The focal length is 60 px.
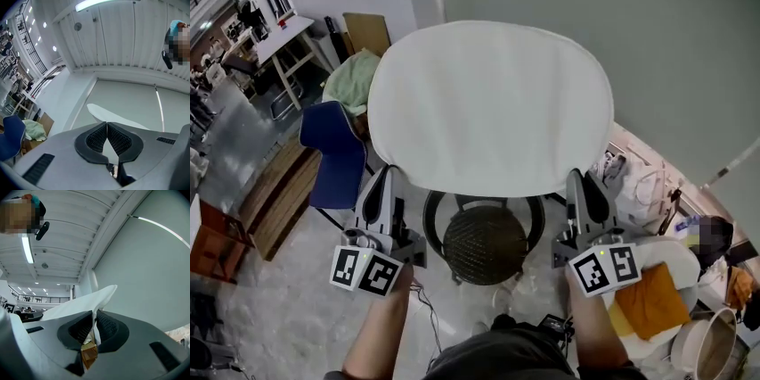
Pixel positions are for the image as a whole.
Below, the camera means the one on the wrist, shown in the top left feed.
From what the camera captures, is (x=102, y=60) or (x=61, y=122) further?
(x=102, y=60)

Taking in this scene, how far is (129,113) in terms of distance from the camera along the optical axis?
865 mm

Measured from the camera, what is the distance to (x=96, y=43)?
1139 millimetres

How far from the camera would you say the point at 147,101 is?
852mm

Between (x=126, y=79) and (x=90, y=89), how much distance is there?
1012mm

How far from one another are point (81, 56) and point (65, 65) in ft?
13.320

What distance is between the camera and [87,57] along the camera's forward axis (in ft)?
5.202

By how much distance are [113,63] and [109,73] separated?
1.160 feet

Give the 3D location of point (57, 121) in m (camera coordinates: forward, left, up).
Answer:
(0.987, 0.752, -0.515)

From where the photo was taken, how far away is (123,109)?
946 millimetres

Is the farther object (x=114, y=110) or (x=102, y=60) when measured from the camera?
(x=102, y=60)

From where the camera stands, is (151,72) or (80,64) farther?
(80,64)

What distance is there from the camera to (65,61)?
1.721 meters

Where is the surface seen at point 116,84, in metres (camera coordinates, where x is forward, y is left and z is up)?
(1.366, -0.559, 0.269)

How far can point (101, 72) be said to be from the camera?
5.177 ft

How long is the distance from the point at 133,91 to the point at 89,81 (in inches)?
43.22

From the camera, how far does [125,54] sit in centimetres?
109.2
